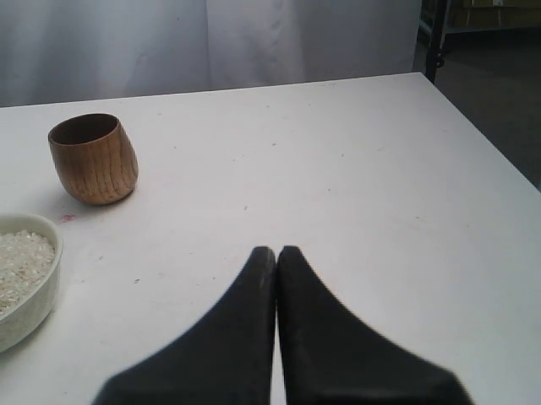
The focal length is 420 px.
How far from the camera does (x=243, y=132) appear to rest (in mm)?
567

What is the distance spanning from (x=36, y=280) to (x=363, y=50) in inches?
30.79

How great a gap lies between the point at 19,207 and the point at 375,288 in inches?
14.66

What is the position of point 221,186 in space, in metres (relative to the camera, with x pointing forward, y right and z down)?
(0.471, -0.054, 0.000)

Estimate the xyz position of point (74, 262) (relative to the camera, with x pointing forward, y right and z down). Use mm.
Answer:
(382, -177, 70)

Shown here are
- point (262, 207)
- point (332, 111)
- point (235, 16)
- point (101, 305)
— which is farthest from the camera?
point (235, 16)

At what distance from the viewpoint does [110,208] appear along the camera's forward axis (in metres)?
0.44

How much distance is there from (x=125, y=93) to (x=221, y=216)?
583mm

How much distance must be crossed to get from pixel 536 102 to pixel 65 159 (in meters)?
2.40

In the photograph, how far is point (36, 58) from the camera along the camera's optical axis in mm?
839

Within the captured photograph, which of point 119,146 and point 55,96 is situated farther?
point 55,96

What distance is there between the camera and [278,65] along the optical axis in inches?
34.95

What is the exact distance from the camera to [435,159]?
0.51 meters

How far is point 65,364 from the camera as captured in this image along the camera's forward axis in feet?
0.99

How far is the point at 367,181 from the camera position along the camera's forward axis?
47.1cm

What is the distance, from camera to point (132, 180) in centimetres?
45.9

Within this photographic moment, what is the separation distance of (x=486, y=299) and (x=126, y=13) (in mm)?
778

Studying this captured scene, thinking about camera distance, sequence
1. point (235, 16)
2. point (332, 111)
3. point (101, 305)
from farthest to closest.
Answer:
point (235, 16) → point (332, 111) → point (101, 305)

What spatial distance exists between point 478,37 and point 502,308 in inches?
126.89

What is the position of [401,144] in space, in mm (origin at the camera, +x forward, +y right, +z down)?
(535, 169, -53)

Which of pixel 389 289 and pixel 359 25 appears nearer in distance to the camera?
pixel 389 289

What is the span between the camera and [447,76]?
8.184ft
